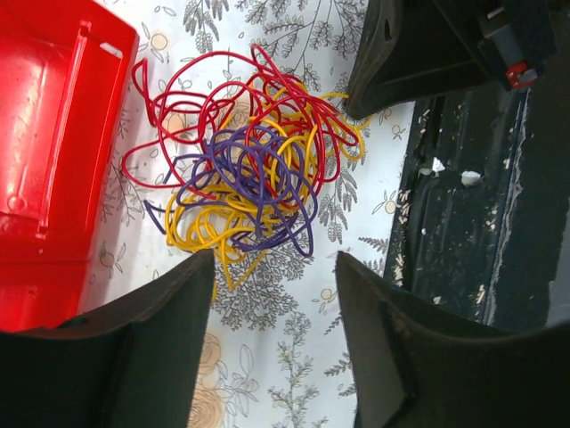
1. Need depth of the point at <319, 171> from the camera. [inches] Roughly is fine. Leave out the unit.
8
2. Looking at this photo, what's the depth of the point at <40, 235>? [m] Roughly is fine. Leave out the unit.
0.16
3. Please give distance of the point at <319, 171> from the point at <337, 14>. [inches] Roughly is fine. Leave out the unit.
4
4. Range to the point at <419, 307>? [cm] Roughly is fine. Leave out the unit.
9
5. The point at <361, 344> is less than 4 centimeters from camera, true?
no
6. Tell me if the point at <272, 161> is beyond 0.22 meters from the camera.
no
